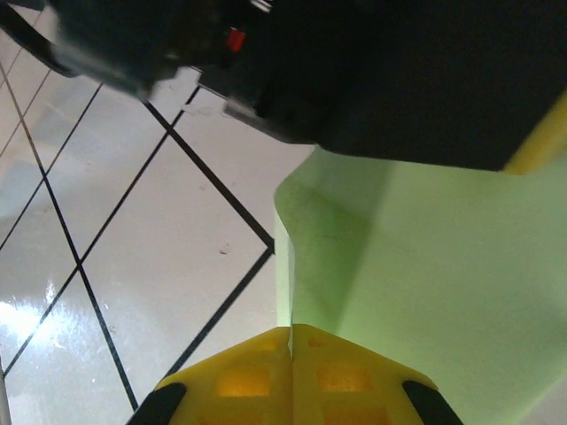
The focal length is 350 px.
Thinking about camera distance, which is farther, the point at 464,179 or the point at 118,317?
the point at 118,317

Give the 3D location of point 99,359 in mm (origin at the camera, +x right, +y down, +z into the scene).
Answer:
(-95, 75, 180)

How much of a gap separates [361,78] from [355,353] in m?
0.054

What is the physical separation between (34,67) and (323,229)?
362 millimetres

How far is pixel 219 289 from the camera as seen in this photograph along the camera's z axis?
147mm

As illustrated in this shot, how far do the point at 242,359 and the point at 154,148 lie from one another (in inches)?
6.12

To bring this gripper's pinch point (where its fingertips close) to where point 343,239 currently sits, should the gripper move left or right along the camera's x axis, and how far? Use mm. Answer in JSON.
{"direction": "right", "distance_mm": 19}

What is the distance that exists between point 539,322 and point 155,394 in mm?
92

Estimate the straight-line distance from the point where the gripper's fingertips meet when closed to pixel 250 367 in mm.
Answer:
25

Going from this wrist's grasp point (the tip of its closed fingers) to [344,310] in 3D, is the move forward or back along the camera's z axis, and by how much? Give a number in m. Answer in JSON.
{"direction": "forward", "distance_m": 0.024}

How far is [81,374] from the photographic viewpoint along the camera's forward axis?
0.607 feet

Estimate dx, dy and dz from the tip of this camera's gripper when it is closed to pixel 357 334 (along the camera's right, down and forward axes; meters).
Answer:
(0.022, 0.004, 0.019)

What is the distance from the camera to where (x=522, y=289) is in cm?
9.2

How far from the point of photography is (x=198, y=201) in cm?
16.7

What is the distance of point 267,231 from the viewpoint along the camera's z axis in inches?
5.54

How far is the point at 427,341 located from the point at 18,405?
0.801ft

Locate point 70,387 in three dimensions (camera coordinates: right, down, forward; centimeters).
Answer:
(-11.5, 9.3, 18.8)

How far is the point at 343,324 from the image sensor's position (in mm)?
116

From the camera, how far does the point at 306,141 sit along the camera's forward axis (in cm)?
7.1

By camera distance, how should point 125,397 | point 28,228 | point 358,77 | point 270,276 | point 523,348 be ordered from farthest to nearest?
point 28,228 > point 125,397 > point 270,276 > point 523,348 > point 358,77

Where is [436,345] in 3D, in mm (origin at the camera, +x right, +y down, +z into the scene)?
(44, 37, 100)

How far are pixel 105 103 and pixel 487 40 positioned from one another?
247 mm

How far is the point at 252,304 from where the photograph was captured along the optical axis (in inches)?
5.38

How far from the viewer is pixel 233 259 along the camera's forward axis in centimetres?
14.7

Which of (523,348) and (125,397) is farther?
(125,397)

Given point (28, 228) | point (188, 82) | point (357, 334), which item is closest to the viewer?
point (357, 334)

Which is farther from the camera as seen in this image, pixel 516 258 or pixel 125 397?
pixel 125 397
